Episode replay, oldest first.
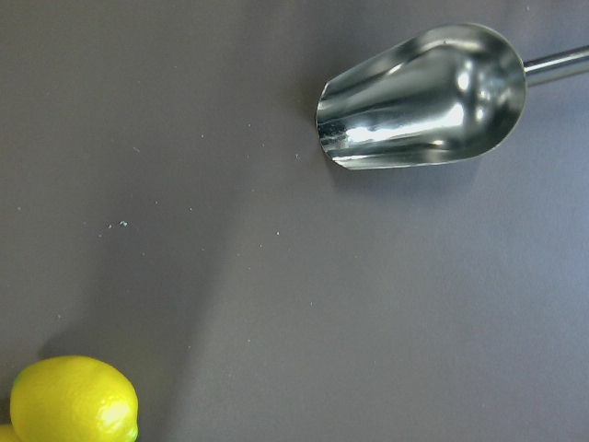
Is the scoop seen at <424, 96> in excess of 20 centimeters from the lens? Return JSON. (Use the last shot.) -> {"value": true}
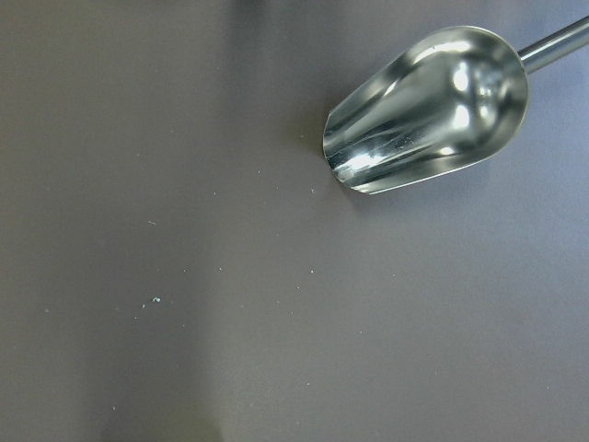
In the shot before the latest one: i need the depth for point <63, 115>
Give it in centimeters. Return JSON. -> {"value_cm": 32.1}
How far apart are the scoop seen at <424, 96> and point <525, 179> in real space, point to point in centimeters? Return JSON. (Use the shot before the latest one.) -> {"value_cm": 11.1}
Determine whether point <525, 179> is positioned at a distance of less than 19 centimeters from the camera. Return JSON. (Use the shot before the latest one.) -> {"value": false}
